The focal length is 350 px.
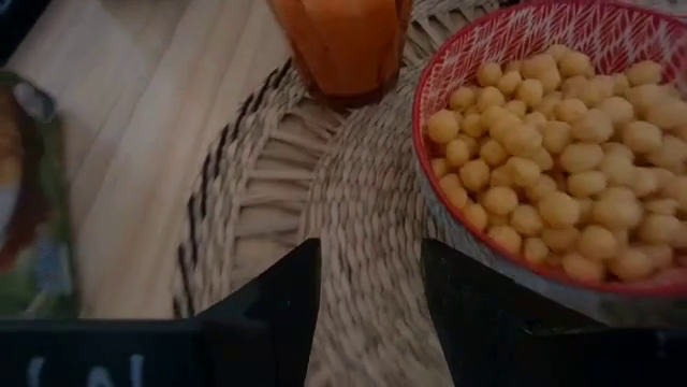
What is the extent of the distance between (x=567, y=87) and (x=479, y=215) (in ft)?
0.216

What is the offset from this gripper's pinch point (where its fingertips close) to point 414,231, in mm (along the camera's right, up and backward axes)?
(23, 2, -55)

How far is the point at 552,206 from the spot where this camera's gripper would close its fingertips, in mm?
59

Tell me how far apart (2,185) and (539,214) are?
22.8 centimetres

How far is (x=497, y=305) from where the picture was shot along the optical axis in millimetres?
65

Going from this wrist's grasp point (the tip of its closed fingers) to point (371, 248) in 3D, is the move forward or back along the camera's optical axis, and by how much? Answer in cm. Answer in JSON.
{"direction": "forward", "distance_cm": 5.5}

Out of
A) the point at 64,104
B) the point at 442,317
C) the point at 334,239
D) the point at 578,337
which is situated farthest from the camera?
the point at 64,104

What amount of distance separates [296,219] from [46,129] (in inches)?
6.81

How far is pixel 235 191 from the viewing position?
0.186 meters

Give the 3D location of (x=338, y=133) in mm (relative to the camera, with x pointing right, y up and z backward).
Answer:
(-4, 35, -197)

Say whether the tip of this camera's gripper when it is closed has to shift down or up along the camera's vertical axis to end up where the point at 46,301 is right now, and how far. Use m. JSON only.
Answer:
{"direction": "down", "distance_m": 0.027}

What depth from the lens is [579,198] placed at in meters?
0.113

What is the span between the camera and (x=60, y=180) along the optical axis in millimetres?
200

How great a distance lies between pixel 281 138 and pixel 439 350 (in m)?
0.135

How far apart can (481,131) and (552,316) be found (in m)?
0.088

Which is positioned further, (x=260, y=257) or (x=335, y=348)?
(x=260, y=257)

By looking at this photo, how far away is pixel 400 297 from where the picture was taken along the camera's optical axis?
0.153m

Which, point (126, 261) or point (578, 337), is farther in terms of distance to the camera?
point (126, 261)

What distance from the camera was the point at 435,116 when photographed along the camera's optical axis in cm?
13.9

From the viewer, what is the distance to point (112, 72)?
0.813ft

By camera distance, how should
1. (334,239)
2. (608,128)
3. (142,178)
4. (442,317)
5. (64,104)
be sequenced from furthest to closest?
(64,104), (142,178), (334,239), (608,128), (442,317)

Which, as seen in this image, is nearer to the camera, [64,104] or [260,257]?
[260,257]

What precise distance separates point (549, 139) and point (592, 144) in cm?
1.3

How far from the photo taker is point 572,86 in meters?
0.134

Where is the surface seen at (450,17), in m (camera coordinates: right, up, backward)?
(0.069, 0.118, -0.229)

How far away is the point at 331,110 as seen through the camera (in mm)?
205

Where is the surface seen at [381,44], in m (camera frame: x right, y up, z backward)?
(0.017, 0.072, -0.164)
